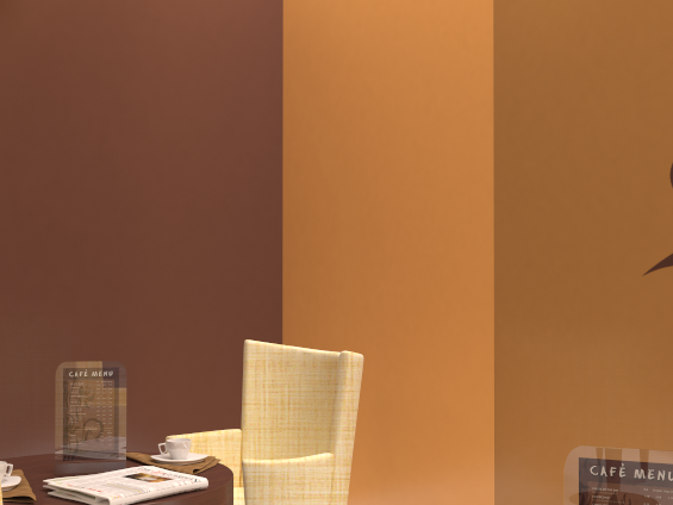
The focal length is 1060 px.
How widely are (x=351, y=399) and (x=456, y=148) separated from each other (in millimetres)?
1197

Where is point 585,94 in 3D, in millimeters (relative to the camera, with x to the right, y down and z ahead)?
(865, -549, 3686)

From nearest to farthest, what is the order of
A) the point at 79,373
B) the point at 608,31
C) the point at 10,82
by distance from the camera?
the point at 79,373 → the point at 608,31 → the point at 10,82

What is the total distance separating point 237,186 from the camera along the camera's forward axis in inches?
203

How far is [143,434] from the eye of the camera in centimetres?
483

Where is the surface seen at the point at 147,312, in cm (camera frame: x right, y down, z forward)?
(-87, 28, 485)

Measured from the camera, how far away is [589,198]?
3.67 metres

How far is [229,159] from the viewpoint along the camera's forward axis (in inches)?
202

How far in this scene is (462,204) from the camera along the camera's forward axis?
4196mm

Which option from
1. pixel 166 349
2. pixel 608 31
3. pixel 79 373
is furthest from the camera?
pixel 166 349

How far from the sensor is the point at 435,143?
4337 millimetres

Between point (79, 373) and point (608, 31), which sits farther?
point (608, 31)

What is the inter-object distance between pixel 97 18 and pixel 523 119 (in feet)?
6.62

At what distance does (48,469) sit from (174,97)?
223 cm

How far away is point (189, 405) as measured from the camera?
16.3 ft

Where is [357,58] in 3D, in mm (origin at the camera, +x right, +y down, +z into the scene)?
(97, -877, 4786)

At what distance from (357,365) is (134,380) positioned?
158 centimetres

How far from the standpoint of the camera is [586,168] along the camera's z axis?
12.1 feet

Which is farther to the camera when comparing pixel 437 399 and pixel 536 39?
pixel 437 399

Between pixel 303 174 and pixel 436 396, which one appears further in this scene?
pixel 303 174

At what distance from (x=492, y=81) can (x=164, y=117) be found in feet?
5.38

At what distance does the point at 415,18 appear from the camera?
14.6 feet

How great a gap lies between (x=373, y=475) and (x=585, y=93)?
6.40 ft
